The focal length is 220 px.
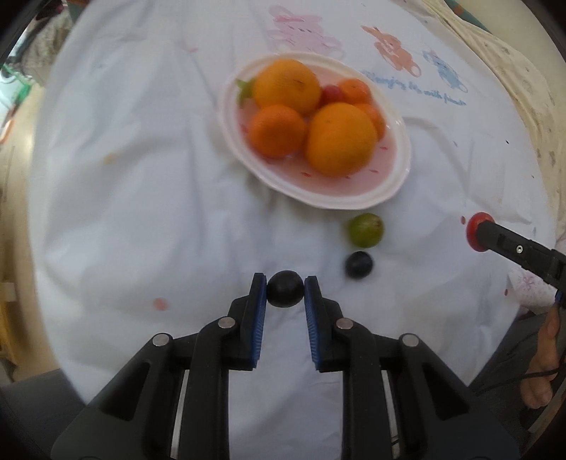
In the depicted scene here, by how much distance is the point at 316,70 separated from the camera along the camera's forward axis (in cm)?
21.1

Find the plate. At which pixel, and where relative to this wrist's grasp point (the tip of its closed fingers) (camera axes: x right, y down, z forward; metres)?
(369, 184), offset (0.080, -0.075, 0.059)

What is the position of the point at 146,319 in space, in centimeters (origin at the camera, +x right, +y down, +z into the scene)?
(-9.8, 6.6, 12.2)

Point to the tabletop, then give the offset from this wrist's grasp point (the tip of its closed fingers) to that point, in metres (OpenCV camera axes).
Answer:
(142, 212), offset (-0.106, -0.046, 0.007)

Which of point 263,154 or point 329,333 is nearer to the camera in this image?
point 329,333

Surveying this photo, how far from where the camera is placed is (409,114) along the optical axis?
228mm

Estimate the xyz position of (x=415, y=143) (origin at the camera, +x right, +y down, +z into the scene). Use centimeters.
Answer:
(16.2, -10.4, 22.0)

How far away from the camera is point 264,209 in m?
0.170

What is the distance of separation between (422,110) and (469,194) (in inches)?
5.54

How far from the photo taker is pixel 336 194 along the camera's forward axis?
178 millimetres

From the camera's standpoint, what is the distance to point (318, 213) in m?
0.182

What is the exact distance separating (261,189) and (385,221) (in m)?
0.119

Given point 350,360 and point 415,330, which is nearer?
point 350,360

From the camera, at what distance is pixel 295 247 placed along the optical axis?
17.2 centimetres

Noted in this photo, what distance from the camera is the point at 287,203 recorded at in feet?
0.582

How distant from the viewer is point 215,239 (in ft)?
0.493

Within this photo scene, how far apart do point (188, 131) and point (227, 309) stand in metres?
0.149

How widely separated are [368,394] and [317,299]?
0.053 meters

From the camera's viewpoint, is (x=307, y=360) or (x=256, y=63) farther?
(x=256, y=63)
